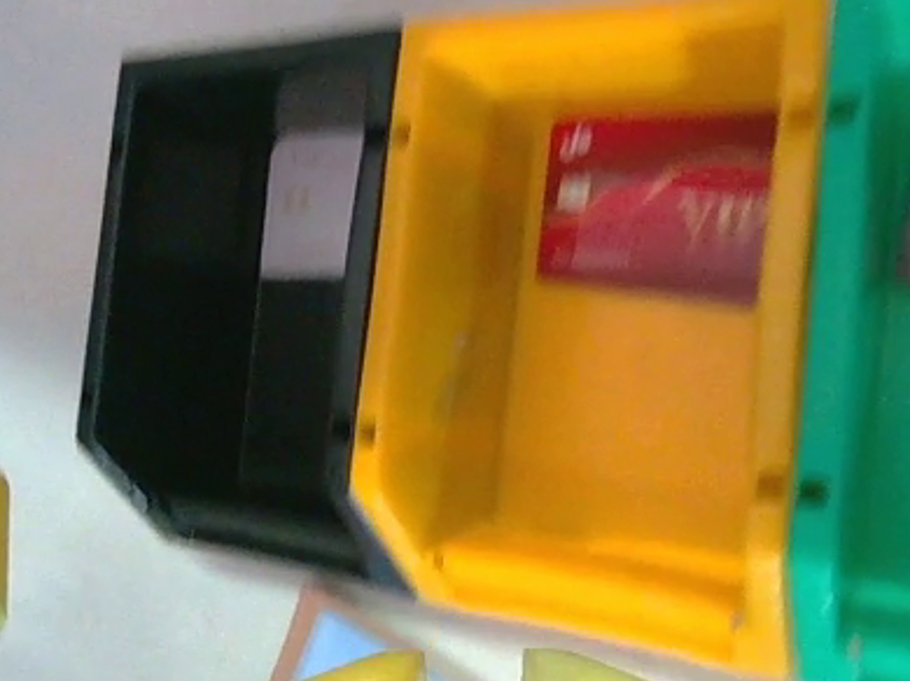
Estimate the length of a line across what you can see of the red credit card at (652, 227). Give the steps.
True span: about 5.5 cm
Edge pixels: (646, 288), (665, 117)
Apparent span = sqrt((665 - 646)^2 + (288 - 117)^2) = 172 px
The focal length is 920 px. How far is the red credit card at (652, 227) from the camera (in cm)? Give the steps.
Distance = focal length * true span / apparent span = 920 * 5.5 / 172 = 29.4 cm
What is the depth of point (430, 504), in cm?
29.0
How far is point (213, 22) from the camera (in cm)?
41.7
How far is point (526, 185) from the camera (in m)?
0.321
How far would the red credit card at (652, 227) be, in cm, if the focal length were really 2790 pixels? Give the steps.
Distance = focal length * true span / apparent span = 2790 * 5.5 / 172 = 89.2 cm
